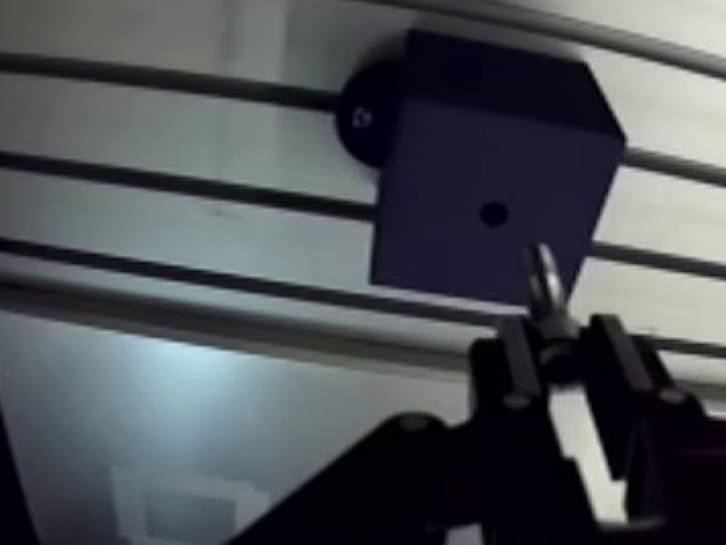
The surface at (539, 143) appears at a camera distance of 246 mm.
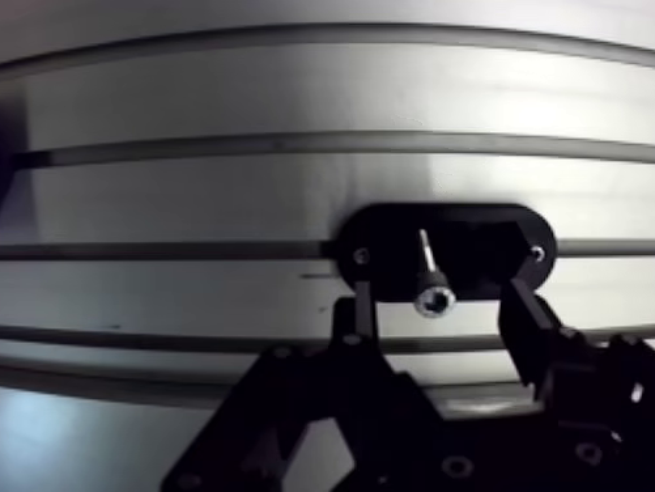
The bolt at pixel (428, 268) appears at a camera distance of 190 mm.
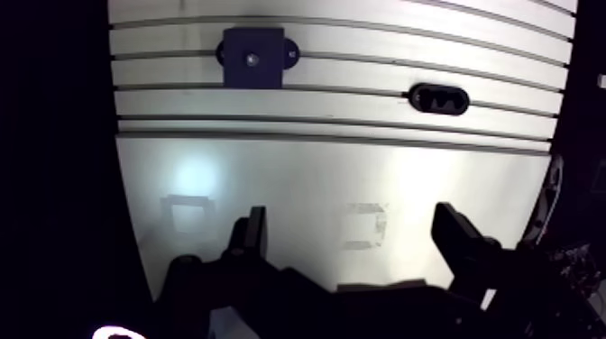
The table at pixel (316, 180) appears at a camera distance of 558 mm.
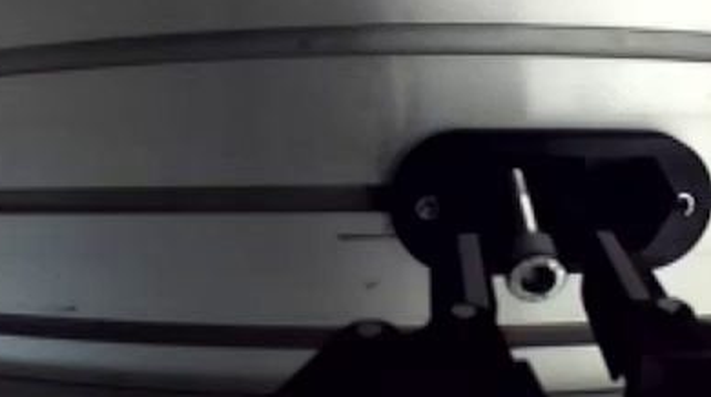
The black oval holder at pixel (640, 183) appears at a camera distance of 204 mm.
